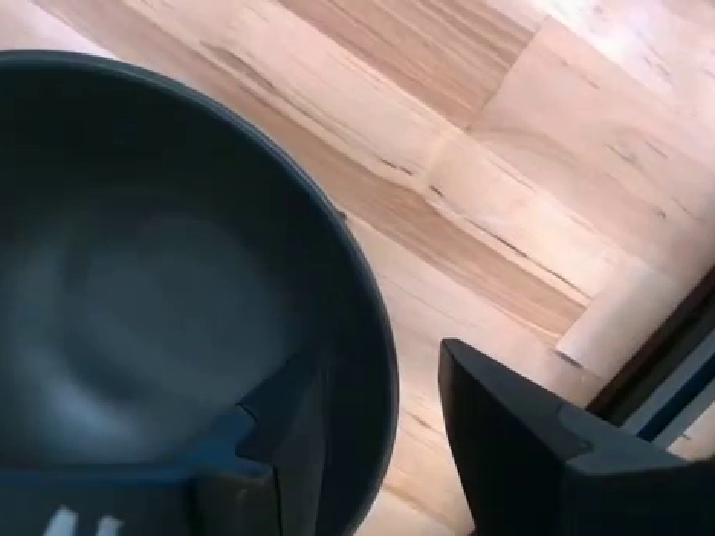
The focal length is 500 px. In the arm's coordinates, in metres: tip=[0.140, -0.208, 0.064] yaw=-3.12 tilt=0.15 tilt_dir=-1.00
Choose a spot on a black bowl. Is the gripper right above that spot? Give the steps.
Black bowl: at (104, 254)
Going straight down, the gripper lands at: (387, 279)
Gap right in the picture ≈ -0.099 m
Gap up in the picture ≈ 0.010 m
Picture right, in the arm's axes = (cos(yaw), sin(yaw)) = (cos(-3.12), sin(-3.12)) = (-1.000, -0.022)
Picture up, in the arm's axes = (-sin(yaw), cos(yaw)) = (0.022, -1.000)
Move = gap right × picture right + gap up × picture up = -0.099 × (-1.000, -0.022) + 0.010 × (0.022, -1.000) = (0.099, -0.008) m
Goal = tip + move = (0.140, -0.208) + (0.099, -0.008) = (0.239, -0.216) m
Length of the move = √(0.099² + (-0.008)²) = 0.099 m
Lined up (within 0.02 m)? 0.099 ≥ 0.02, so no
